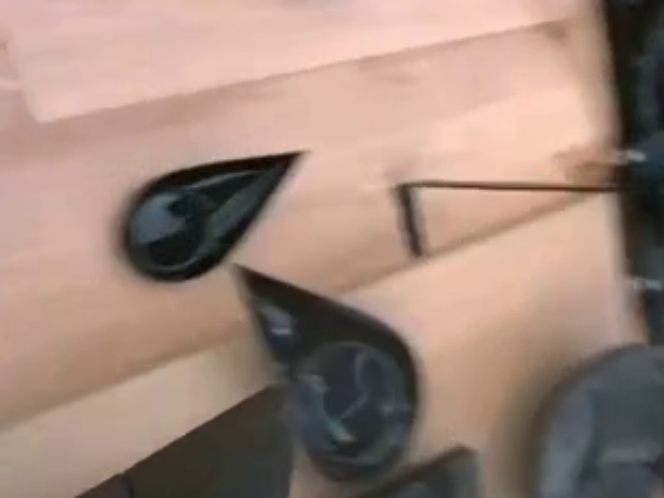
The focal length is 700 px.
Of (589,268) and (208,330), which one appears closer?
(589,268)

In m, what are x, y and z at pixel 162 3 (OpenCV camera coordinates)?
(-0.078, -0.115, 0.348)

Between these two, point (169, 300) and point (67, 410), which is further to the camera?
point (169, 300)

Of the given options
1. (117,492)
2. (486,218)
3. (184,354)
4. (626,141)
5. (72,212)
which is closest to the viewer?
(117,492)

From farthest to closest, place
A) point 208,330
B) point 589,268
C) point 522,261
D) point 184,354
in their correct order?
1. point 208,330
2. point 589,268
3. point 522,261
4. point 184,354

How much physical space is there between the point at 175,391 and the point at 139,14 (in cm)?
20.9

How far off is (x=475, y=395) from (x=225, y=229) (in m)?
0.156

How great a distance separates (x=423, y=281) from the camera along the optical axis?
0.248m

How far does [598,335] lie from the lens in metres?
0.301

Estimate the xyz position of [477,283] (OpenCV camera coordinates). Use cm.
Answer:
(5.6, 1.3, 26.2)

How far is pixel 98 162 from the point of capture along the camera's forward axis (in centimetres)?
33.4

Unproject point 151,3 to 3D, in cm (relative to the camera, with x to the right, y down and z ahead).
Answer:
(-8.2, -11.4, 34.5)

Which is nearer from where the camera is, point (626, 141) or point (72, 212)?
point (72, 212)

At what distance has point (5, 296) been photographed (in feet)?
1.032

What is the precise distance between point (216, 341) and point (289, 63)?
214 mm

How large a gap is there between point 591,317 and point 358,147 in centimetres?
17.3

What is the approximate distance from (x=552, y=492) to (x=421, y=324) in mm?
84

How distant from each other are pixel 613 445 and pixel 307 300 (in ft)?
0.513

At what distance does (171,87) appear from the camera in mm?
350

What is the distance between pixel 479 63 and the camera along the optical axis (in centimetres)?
46.0

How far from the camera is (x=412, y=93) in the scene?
43.0cm

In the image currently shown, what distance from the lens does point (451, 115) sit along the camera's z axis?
44.7 centimetres

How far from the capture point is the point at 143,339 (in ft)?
1.134
